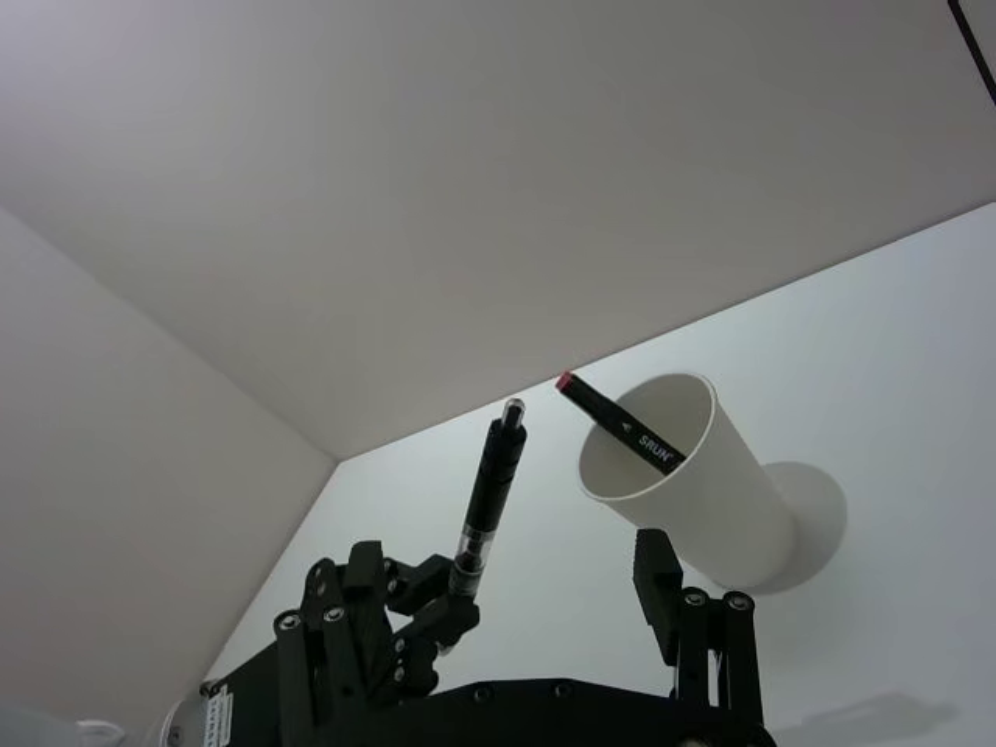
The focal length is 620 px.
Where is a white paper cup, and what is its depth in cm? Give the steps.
Location: (724, 517)
Endpoints: (635, 524), (751, 453)
Size in pixels = √((751 − 635)² + (524 − 453)²) = 136 px
Actual size ≈ 7.2 cm
Distance = focal length × actual size / size in pixels = 620 × 7.2 / 136 = 32.8 cm
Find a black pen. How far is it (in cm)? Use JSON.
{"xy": [603, 411], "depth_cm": 35.8}
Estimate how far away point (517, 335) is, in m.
0.68
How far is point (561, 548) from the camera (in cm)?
51.0
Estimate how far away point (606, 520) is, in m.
0.49
